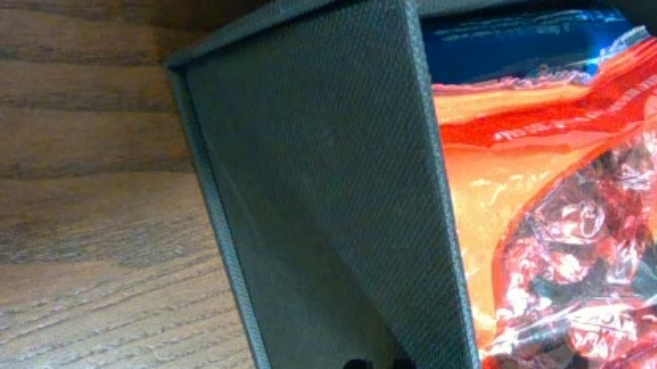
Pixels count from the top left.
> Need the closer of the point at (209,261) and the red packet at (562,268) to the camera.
the red packet at (562,268)
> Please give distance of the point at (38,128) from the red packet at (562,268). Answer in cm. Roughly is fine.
It comes to 12 cm.
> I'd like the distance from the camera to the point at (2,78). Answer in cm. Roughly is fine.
Approximately 11 cm.
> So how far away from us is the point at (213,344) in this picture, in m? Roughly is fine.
0.14 m.
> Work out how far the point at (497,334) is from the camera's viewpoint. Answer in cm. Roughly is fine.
That's 11 cm.
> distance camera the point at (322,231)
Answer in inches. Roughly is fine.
Somewhere near 4 in.
